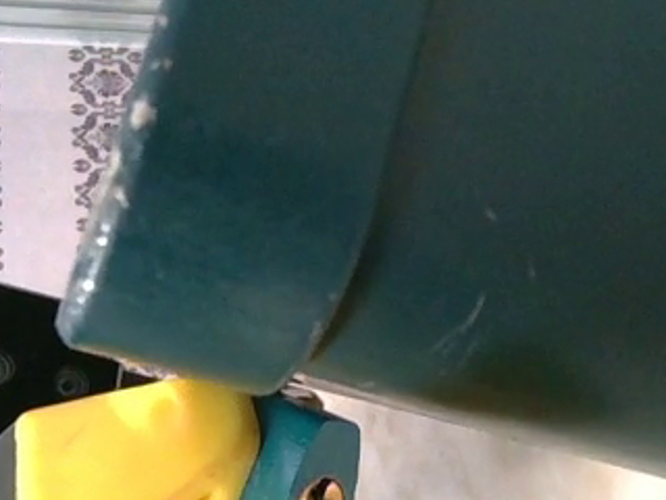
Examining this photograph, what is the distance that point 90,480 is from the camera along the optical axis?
0.382ft

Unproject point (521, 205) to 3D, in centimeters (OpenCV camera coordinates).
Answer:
(1.5, -0.3, 6.3)

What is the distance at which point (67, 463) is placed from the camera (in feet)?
0.392

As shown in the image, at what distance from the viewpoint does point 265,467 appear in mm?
114

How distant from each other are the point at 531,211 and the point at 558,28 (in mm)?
15

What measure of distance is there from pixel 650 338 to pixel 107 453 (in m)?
0.082

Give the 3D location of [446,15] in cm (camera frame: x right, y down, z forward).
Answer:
(0.9, -1.8, 6.1)

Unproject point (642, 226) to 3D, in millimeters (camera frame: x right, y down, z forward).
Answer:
(25, -2, 65)

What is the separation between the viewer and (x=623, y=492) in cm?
17.7

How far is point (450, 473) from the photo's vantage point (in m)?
0.263

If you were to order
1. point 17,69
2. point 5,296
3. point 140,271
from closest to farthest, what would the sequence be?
point 140,271
point 5,296
point 17,69

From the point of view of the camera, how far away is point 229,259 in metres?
0.058

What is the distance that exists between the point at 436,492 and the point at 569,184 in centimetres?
22.9

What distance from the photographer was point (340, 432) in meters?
0.113

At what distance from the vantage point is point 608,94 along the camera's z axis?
0.065 meters

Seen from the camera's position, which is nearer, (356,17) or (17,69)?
(356,17)

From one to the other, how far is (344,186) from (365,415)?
0.957 feet

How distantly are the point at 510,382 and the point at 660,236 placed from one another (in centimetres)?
1.7

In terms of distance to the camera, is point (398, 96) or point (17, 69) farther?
point (17, 69)

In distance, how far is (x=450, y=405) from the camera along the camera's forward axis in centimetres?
7.2

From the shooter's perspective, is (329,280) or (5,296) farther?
(5,296)

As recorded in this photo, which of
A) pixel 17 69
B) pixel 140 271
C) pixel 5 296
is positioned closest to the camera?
pixel 140 271

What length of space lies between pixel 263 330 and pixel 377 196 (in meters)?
0.013
